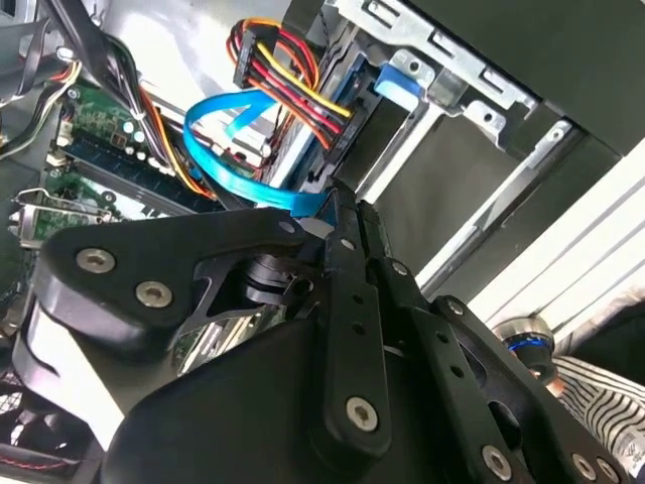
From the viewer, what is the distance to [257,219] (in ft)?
0.352

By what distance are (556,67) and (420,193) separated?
0.479 ft

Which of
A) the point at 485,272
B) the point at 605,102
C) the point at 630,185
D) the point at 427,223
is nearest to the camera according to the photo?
the point at 605,102

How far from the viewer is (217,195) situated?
25.8 centimetres

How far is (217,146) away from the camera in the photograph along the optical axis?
266 mm

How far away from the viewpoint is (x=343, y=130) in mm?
157

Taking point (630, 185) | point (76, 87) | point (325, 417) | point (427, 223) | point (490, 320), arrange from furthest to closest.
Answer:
point (490, 320) → point (630, 185) → point (76, 87) → point (427, 223) → point (325, 417)

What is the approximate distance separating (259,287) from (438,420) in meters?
0.054

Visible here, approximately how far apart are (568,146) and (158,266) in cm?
14.7

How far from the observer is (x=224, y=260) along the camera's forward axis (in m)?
0.092

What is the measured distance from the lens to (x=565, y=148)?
0.147 meters

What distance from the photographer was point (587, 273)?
1.310 ft

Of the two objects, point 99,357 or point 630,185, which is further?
point 630,185

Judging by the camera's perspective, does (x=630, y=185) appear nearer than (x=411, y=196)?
No

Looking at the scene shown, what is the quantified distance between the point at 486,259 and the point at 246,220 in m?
0.114

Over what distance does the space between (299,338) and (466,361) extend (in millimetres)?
37

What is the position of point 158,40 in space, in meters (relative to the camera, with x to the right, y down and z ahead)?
(-0.116, -0.143, 0.283)

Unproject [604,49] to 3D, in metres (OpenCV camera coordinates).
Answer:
(0.091, -0.061, 0.127)

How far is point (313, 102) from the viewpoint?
154mm

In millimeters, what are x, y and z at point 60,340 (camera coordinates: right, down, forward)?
(-44, 17, 67)

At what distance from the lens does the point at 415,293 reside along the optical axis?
4.59 inches

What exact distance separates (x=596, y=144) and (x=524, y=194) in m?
0.029
